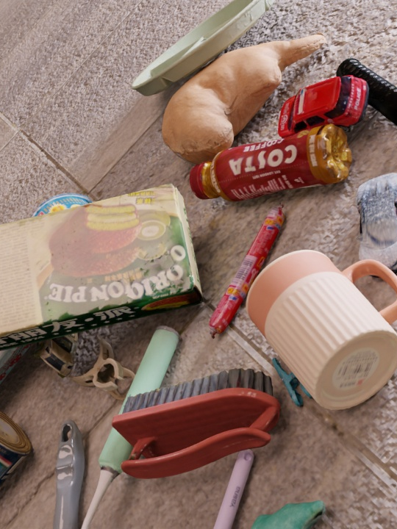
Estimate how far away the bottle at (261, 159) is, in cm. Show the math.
Edges: (190, 188), (351, 150)
Actual span across the view ≈ 17.1 cm
Apparent span = √((351 - 190)² + (188 - 150)²) = 165 px
Focal length ≈ 670 px
Distance from the camera = focal length · actual span / apparent span = 670 · 17.1 / 165 = 69.4 cm
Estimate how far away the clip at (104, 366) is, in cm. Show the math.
Edges: (100, 339), (120, 399)
Actual span across the view ≈ 6.4 cm
Apparent span = √((120 - 100)² + (399 - 339)²) = 63 px
Distance from the camera = focal length · actual span / apparent span = 670 · 6.4 / 63 = 68.1 cm
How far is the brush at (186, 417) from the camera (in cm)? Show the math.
Edges: (127, 441), (278, 401)
Actual span across the view ≈ 12.9 cm
Apparent span = √((278 - 127)² + (441 - 401)²) = 156 px
Distance from the camera = focal length · actual span / apparent span = 670 · 12.9 / 156 = 55.4 cm
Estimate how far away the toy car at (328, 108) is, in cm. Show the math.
Edges: (279, 112), (367, 97)
Actual span across the view ≈ 9.1 cm
Apparent span = √((367 - 279)² + (112 - 97)²) = 89 px
Distance from the camera = focal length · actual span / apparent span = 670 · 9.1 / 89 = 68.5 cm
